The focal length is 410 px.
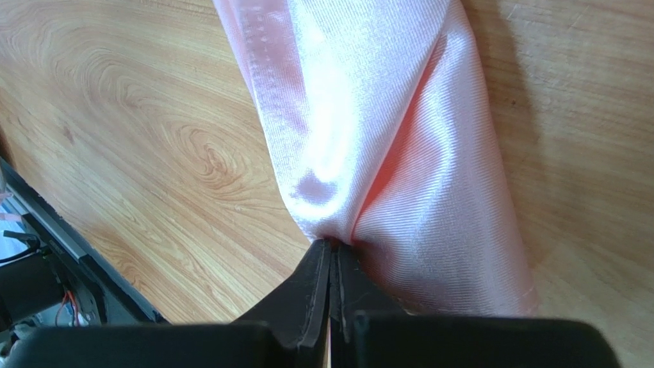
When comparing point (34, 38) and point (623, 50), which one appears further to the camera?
point (34, 38)

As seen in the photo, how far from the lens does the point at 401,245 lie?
120 mm

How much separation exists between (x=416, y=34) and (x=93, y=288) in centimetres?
42.0

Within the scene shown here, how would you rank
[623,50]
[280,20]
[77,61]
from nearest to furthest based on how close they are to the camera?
1. [623,50]
2. [280,20]
3. [77,61]

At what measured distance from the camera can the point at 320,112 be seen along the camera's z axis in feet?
0.43

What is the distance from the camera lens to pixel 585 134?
96 mm

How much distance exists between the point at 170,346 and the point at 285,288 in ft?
0.22

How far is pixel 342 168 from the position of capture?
12.6 centimetres

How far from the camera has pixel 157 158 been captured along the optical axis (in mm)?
242

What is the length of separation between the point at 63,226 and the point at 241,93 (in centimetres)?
37.1

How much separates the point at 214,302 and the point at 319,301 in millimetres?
184

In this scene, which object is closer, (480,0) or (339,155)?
(480,0)

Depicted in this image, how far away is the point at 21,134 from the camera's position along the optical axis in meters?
0.43

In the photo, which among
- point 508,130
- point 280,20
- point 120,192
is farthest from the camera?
point 120,192

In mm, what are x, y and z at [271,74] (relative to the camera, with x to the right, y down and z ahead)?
(-19, -37, 142)

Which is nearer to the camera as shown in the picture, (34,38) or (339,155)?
(339,155)

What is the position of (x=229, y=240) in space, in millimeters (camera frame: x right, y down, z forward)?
(-51, 30, 217)

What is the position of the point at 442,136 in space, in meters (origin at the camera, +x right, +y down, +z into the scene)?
(0.030, -0.012, 0.108)

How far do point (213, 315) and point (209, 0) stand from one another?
0.18m

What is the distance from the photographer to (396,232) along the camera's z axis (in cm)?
11.9

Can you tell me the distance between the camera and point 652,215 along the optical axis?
9.1cm

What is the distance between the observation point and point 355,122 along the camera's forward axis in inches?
4.75
